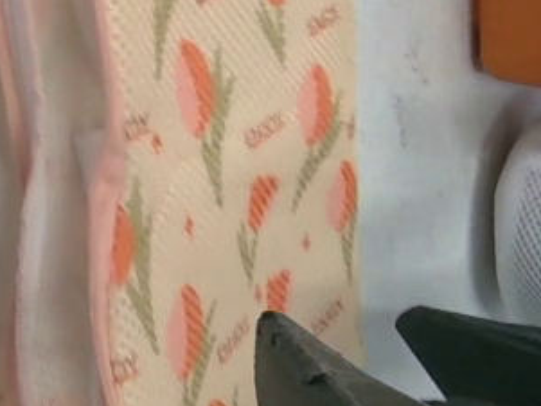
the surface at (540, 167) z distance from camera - 49.4 cm.
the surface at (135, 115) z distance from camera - 21.7 cm.
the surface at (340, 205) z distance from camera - 32.5 cm.
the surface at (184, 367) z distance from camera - 24.6 cm.
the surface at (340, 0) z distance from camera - 31.2 cm.
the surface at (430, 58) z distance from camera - 44.4 cm.
